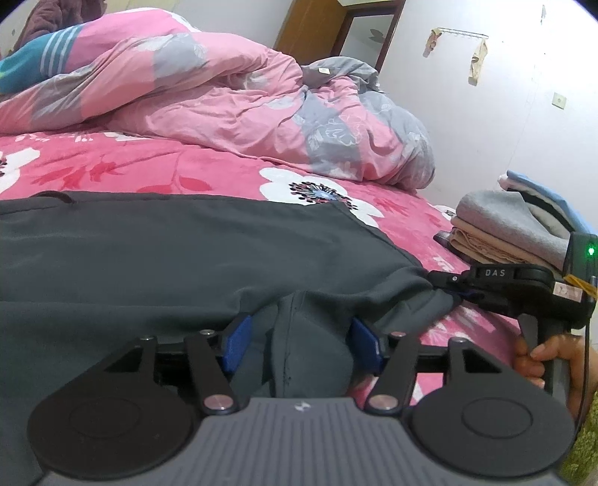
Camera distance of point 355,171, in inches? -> Around 26.8in.
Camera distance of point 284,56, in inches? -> Around 30.9in.
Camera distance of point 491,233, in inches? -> Around 14.6in.
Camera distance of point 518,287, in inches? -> Around 7.3in.
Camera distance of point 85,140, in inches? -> Around 15.2in.
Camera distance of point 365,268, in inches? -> Around 10.6in.
